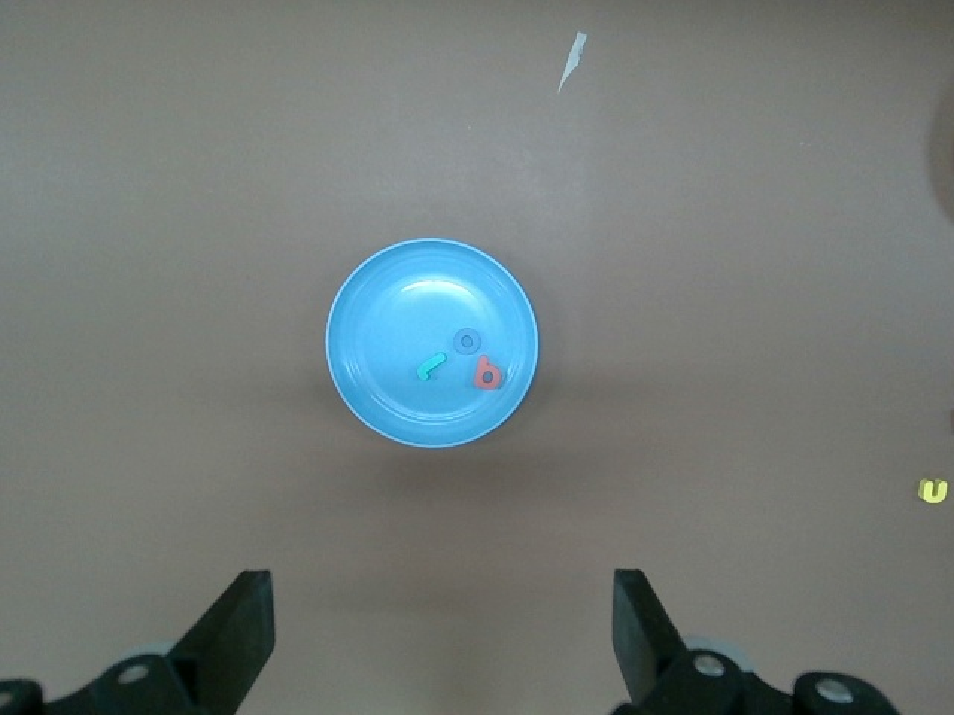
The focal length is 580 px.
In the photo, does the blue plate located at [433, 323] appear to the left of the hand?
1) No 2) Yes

2) Yes

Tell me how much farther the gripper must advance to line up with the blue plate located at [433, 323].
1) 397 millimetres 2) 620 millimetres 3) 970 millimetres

1) 397 millimetres

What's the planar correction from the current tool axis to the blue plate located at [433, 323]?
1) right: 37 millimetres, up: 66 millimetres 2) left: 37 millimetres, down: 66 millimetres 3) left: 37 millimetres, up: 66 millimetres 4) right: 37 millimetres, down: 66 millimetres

3) left: 37 millimetres, up: 66 millimetres

